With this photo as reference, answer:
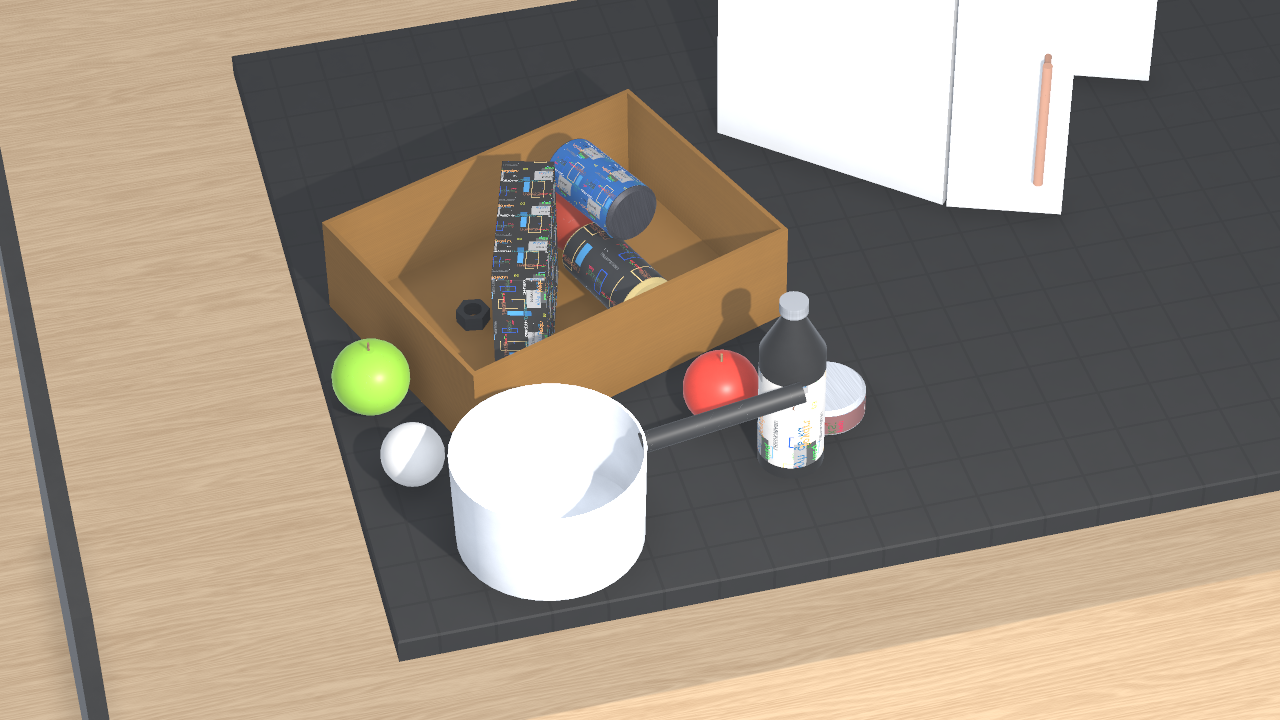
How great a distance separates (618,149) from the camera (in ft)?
13.093

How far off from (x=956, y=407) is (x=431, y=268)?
2.004 feet

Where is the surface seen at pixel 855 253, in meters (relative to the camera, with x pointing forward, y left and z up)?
(3.921, -0.240, 0.119)

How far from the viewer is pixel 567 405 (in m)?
3.612

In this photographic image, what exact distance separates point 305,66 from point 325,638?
2.566 ft

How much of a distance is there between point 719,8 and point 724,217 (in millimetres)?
257

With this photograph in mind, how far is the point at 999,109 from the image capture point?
12.710 ft

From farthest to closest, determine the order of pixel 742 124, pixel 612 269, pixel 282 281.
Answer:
pixel 282 281 → pixel 742 124 → pixel 612 269

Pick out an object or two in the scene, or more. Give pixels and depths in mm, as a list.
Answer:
- pot (564, 484): 3648 mm
- bottle (784, 366): 3556 mm

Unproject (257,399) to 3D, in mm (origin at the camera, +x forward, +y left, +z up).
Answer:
(4857, 527, -54)

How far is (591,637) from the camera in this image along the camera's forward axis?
14.823 ft

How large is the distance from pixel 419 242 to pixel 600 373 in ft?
0.976

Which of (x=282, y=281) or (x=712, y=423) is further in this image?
(x=282, y=281)

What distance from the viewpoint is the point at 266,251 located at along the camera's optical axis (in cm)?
508.9

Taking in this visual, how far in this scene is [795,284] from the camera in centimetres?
388.4

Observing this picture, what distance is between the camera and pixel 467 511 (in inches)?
137.73

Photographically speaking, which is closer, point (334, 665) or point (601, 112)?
point (601, 112)

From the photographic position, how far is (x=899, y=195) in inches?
157.29
